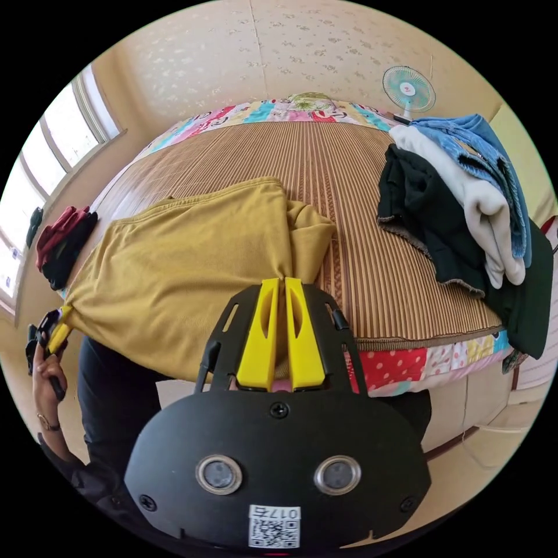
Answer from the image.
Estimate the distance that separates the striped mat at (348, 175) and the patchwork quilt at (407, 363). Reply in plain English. Around 14.4 inches.
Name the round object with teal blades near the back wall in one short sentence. It is an electric fan.
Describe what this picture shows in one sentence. A fisheye view from a gripper with yellow fingertips shows a mustard-coloured garment spread on a bed covered by a striped mat, with piles of clothes to either side, a window on the left and a fan in the background.
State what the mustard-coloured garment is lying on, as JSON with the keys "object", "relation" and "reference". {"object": "mustard-coloured garment", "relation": "on", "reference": "striped mat"}
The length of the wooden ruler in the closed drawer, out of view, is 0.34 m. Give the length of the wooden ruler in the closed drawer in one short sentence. The wooden ruler is 0.34 m long.
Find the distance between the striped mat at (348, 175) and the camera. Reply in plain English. 11.6 inches or so.
